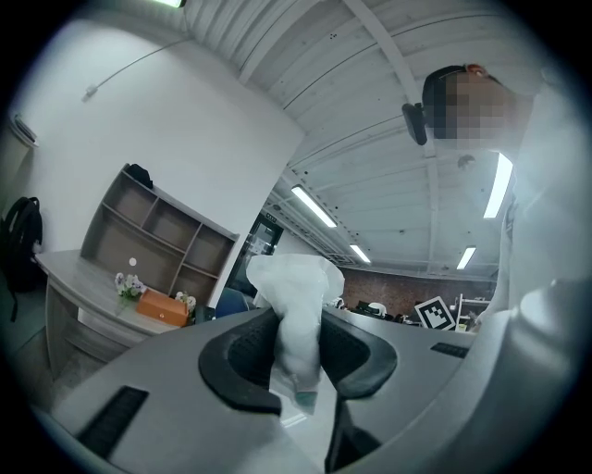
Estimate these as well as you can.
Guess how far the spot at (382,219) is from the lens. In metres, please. 2.513 metres from the camera.
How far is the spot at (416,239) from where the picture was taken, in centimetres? It's about 248.2 centimetres away.
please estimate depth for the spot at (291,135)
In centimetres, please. About 141.6 centimetres.
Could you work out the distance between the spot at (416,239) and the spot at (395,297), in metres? About 2.174 metres.
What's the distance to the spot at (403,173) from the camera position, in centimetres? I'd say 149.3 centimetres.
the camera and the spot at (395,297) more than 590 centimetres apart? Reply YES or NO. NO.
